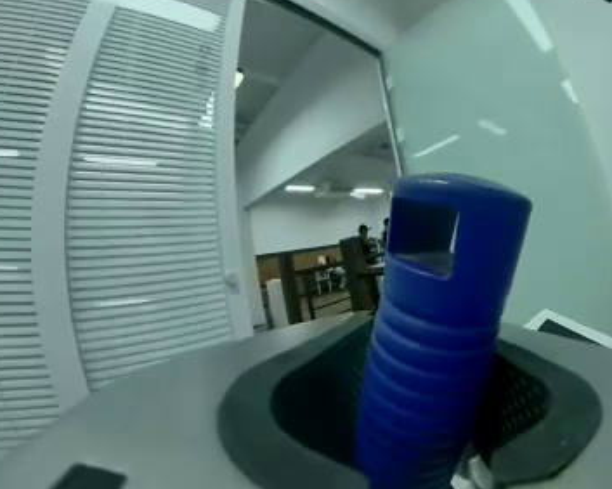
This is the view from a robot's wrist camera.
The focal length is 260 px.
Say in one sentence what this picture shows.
A blue ribbed object with a rectangular opening near its top stands in front of a dark, curved holder or gripper part on a grey surface, with an office-like room behind it.

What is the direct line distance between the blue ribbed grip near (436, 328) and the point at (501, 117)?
My estimate is 1.2 m.

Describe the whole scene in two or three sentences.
A blue, ribbed, rounded object with a rectangular opening near its top rises from a dark, curved piece in the foreground, over a grey surface. Behind it are white blinds on the left, a pale greenish glass panel on the right, and an opening between them. Through the opening is a larger white-walled room with ceiling lights, dark furniture and what look like people in the distance.

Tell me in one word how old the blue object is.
Unknown

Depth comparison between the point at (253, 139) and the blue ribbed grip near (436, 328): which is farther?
It would be the point at (253, 139).

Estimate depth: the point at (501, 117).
Estimated at 0.8 m.

